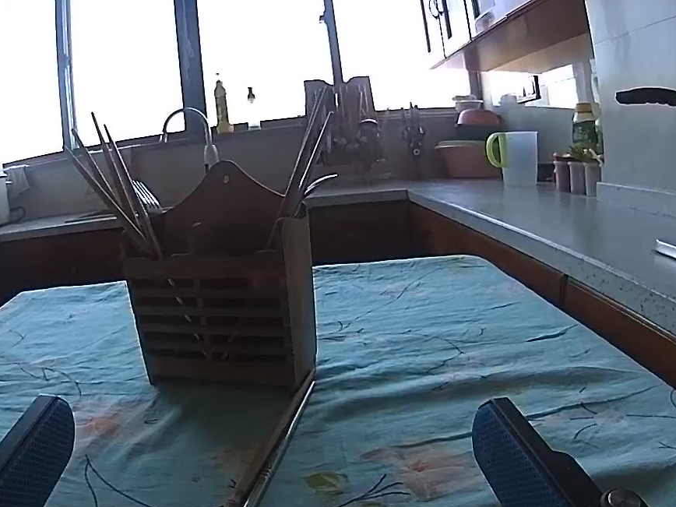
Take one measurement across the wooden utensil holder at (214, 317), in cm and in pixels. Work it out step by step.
Real span ~ 18.7 cm
Edges: (210, 171), (225, 383)
Span in the image = sqrt((225 - 210)**2 + (383 - 171)**2) = 213 px
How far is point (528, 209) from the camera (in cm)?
81.8
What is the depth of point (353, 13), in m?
2.008
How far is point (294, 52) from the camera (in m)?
2.058
